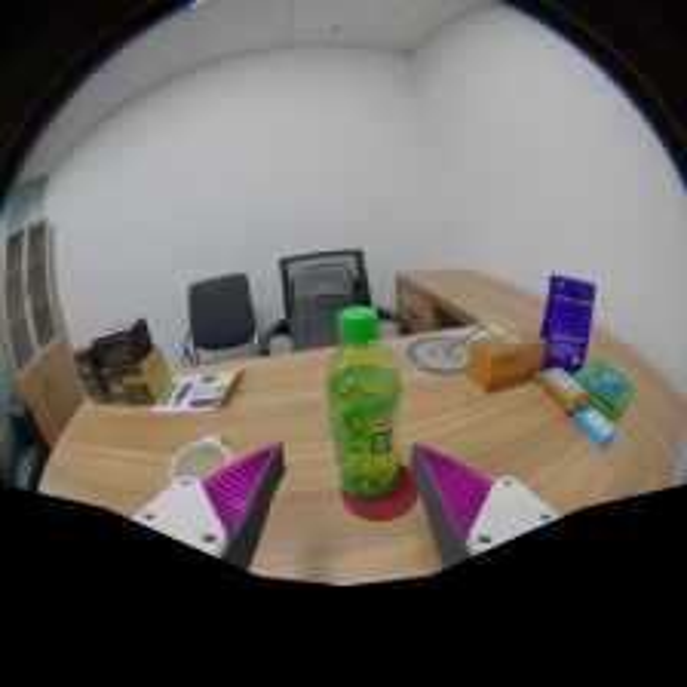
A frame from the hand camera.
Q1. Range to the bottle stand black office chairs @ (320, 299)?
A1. 1157mm

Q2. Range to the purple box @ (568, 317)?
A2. 383mm

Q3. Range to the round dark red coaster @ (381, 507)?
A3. 244mm

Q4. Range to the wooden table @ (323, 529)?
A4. 225mm

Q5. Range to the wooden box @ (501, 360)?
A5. 375mm

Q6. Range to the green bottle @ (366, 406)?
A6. 193mm

